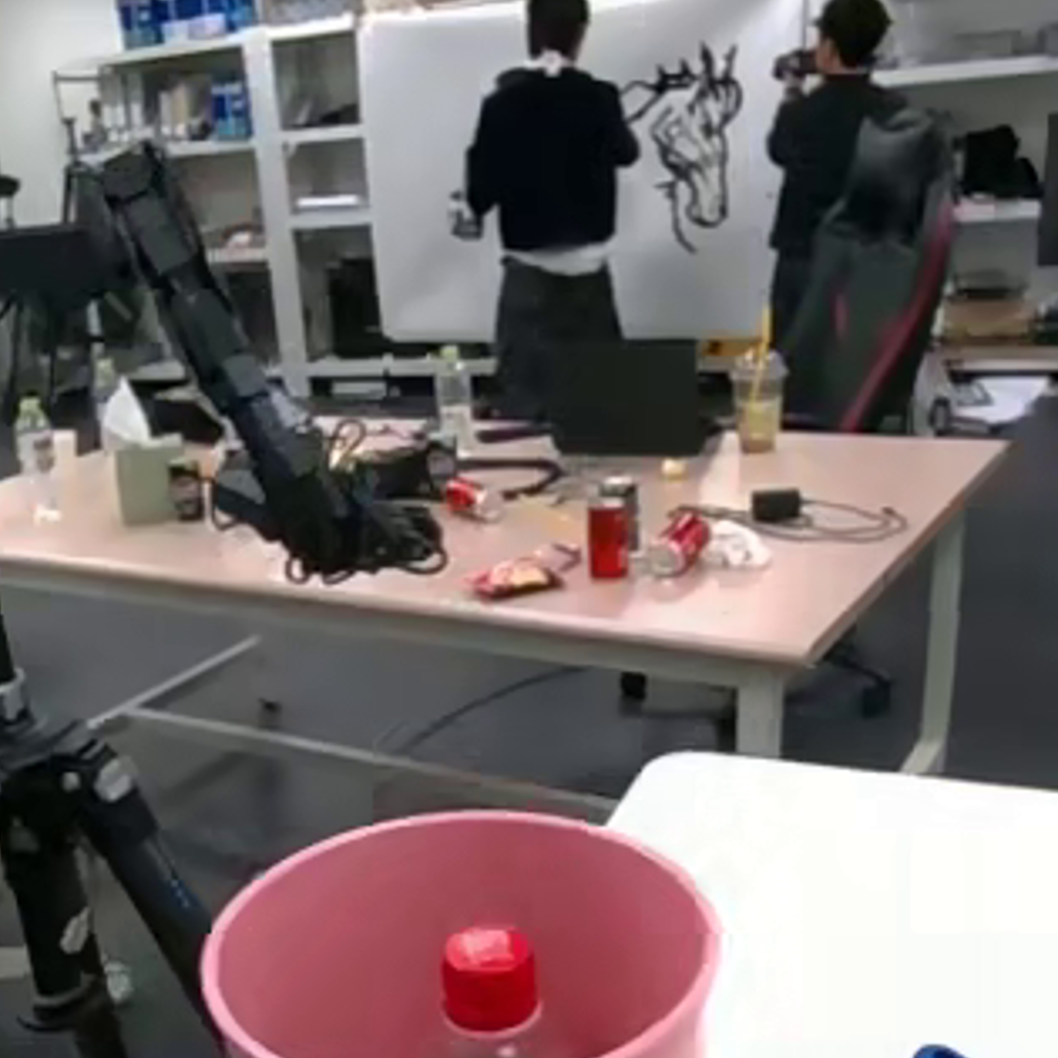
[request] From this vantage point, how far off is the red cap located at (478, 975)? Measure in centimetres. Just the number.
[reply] 42.3
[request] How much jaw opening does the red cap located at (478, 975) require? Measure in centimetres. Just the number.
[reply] 3.0
